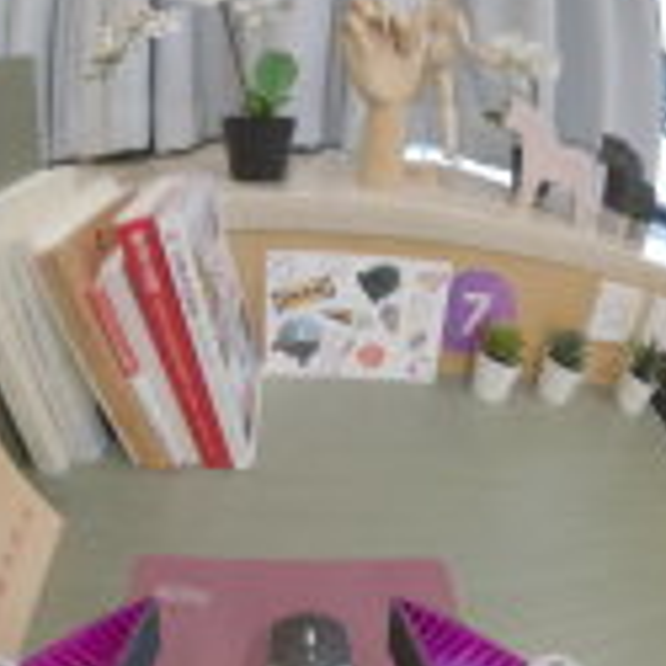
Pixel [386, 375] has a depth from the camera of 0.57 m.
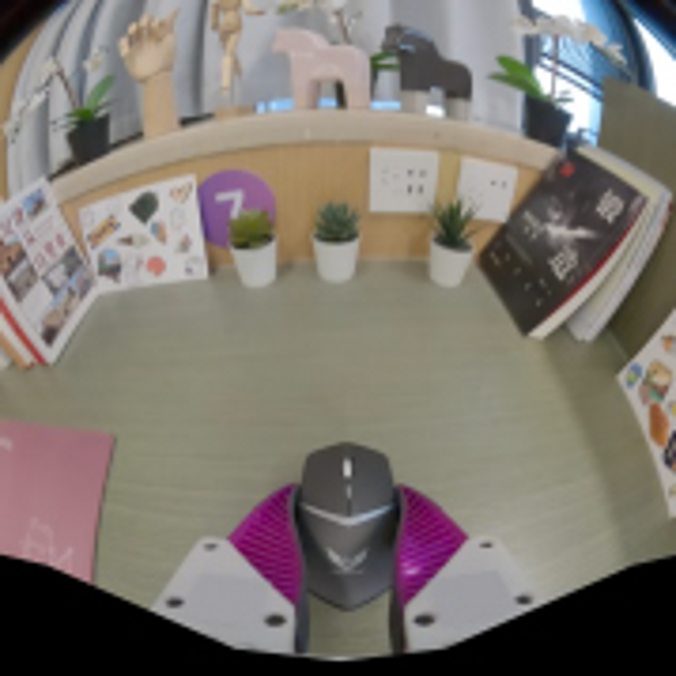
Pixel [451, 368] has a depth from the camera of 0.32 m.
